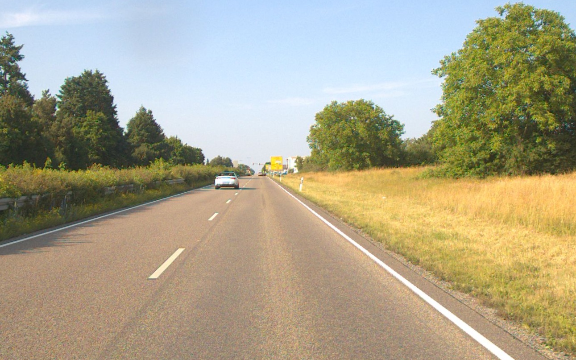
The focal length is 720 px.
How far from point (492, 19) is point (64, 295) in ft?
147

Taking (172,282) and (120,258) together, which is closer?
(172,282)

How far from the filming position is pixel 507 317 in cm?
796

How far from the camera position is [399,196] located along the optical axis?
3549 cm

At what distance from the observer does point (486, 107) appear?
4954 cm

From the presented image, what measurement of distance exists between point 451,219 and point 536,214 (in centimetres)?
509

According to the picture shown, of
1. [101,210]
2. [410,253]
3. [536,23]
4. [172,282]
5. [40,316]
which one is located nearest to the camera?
[40,316]

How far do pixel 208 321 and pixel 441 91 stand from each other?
50563 millimetres

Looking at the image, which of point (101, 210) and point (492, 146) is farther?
point (492, 146)

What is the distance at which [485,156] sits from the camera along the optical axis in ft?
163

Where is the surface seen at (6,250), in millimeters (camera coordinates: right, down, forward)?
(-5377, 1284, 13731)

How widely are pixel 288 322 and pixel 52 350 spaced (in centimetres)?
236

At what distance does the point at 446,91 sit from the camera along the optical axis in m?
54.2

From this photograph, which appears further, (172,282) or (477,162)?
(477,162)

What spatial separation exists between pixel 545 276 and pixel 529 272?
16.6 inches

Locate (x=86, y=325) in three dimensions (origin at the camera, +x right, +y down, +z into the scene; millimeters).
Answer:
(-1983, 1367, 7091)

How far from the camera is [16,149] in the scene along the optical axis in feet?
241

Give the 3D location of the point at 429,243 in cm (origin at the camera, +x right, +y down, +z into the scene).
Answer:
(304, 129, 1551)

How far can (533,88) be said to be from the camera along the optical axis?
150ft

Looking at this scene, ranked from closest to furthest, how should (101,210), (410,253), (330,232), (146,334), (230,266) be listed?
(146,334) < (230,266) < (410,253) < (330,232) < (101,210)

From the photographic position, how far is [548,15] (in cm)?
4857

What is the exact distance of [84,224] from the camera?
66.9 ft

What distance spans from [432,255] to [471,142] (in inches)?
1513
